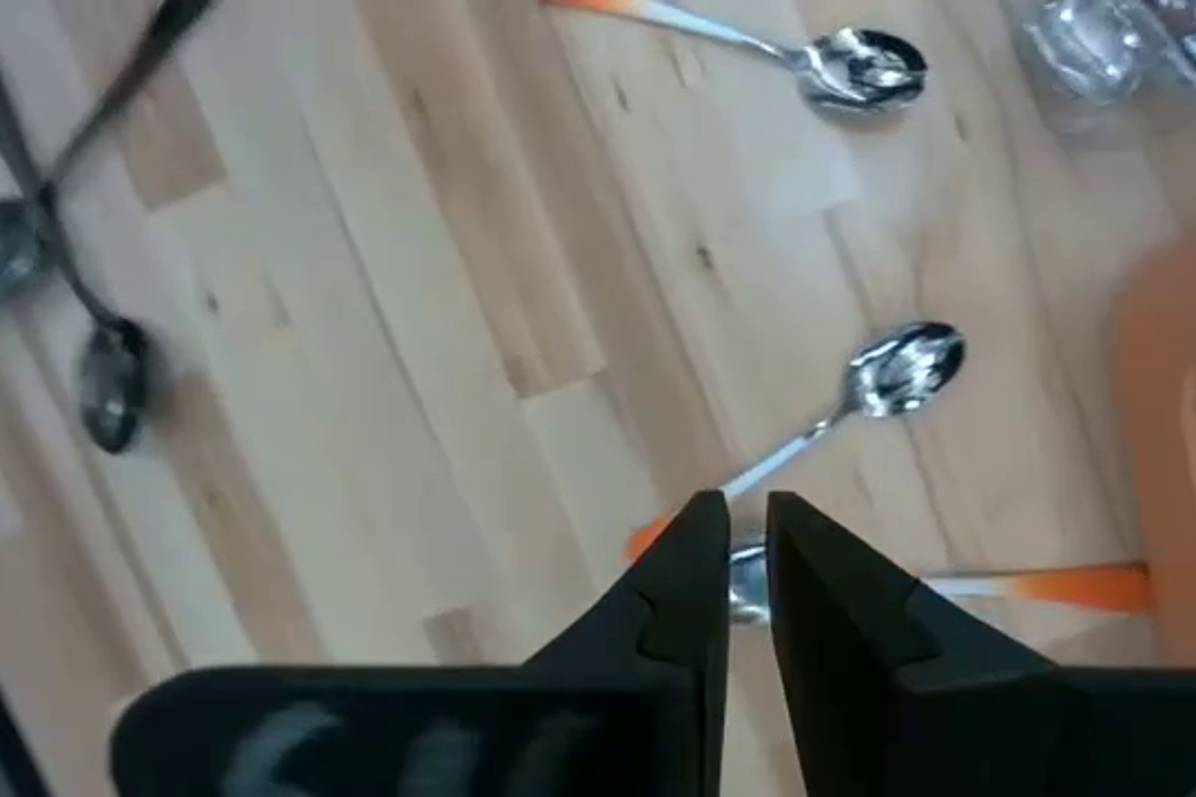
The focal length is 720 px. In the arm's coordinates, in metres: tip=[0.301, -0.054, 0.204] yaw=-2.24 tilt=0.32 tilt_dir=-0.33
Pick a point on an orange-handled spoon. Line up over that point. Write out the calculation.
Orange-handled spoon: at (1050, 581)
Spot straight below the gripper: (756, 415)
Gap right in the image ≈ 0.128 m
Gap up in the image ≈ -0.071 m
Image right, in the arm's axes = (cos(yaw), sin(yaw)) = (cos(-2.24), sin(-2.24)) = (-0.620, -0.784)
Image up, in the arm's axes = (-sin(yaw), cos(yaw)) = (0.784, -0.620)
Move = gap right × image right + gap up × image up = 0.128 × (-0.620, -0.784) + (-0.071) × (0.784, -0.620) = (-0.135, -0.056) m
Goal = tip + move = (0.301, -0.054) + (-0.135, -0.056) = (0.166, -0.110) m
Distance to move = √((-0.135)² + (-0.056)²) = 0.146 m
Lined up before moving (within 0.02 m)? 0.146 ≥ 0.02, so no
